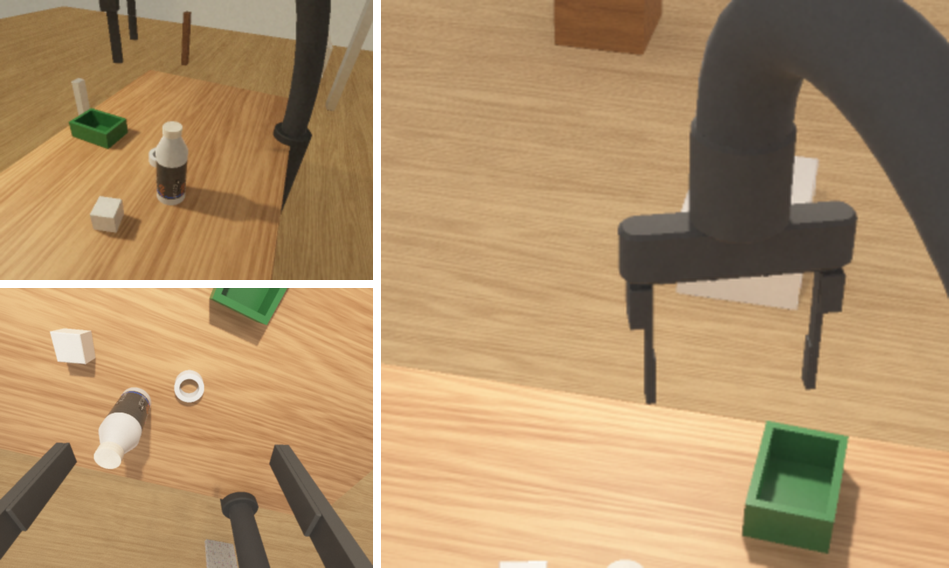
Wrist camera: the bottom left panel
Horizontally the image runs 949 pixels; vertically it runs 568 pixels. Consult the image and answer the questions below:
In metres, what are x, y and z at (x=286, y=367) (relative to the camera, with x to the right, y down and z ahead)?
(0.161, -0.097, 0.315)

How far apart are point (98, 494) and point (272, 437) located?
163.5 cm

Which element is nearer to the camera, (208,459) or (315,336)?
(315,336)

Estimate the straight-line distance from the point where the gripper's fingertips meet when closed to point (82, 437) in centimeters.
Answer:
35.0

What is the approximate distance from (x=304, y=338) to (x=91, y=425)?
0.387 m

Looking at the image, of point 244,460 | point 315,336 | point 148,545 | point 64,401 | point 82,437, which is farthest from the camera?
point 148,545

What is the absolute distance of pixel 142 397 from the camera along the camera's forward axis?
1.035ft

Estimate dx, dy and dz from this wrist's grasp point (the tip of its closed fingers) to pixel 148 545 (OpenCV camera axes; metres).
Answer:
(-0.399, 1.239, 1.991)

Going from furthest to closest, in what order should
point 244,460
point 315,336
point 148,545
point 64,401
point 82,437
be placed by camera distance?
point 148,545 > point 244,460 > point 82,437 > point 64,401 > point 315,336

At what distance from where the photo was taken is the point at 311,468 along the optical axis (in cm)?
43.4

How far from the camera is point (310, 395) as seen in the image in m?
0.342

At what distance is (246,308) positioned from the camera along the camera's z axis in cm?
23.7

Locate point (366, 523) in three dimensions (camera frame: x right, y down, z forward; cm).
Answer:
(171.3, 90.3, 186.9)

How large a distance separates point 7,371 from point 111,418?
224mm

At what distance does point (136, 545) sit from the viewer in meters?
2.095

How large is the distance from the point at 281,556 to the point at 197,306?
8.961 ft

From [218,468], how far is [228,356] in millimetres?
236

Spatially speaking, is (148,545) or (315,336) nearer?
(315,336)

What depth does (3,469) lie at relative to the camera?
1.490 m

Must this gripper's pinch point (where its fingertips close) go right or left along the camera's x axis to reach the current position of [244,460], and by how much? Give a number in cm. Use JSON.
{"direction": "right", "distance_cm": 13.2}

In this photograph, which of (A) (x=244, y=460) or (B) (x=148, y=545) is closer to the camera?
(A) (x=244, y=460)

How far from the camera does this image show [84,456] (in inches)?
16.44

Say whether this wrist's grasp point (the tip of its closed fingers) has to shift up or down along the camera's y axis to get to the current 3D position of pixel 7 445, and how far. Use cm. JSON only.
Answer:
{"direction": "down", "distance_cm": 2.3}

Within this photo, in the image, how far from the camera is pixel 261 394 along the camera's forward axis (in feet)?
1.117

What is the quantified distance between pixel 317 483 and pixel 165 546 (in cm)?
206.3

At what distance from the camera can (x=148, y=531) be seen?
6.402 feet

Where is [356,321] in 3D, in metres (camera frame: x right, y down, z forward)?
(0.242, -0.152, 0.280)
